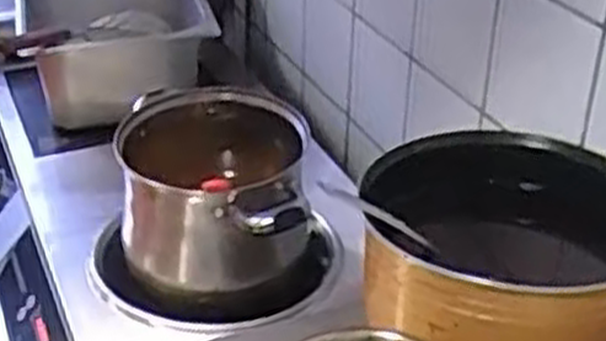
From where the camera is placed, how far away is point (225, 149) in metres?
1.109

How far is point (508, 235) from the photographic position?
0.861 metres

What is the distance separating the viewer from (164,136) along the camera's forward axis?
109.2cm

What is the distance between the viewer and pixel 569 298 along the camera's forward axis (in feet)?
2.303

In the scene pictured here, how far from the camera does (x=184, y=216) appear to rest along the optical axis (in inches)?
37.30

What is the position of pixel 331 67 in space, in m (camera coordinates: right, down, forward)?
(0.038, -0.144, 1.368)

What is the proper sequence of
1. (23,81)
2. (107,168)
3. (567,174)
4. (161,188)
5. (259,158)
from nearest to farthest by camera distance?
(567,174)
(161,188)
(259,158)
(107,168)
(23,81)

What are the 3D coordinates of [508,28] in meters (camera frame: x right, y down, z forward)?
(0.216, -0.150, 1.059)

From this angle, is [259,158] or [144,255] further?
[259,158]

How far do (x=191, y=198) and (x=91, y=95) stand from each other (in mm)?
434

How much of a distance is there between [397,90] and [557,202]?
39.7cm

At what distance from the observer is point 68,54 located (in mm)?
1201

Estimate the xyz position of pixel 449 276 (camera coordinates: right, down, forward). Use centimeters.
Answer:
(10.5, 7.7, 71.5)

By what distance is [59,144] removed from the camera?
1265 millimetres

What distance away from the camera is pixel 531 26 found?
1066 mm

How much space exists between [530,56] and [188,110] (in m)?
0.381

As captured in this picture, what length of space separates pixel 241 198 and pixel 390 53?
1.196ft

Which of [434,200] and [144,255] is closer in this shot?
[434,200]

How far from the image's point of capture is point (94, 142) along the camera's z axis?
124.2cm

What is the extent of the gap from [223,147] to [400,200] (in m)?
0.325

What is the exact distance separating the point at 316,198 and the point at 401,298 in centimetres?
29.3

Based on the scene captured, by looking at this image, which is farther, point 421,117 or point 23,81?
point 23,81

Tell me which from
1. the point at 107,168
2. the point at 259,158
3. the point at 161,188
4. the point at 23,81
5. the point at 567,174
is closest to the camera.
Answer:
the point at 567,174
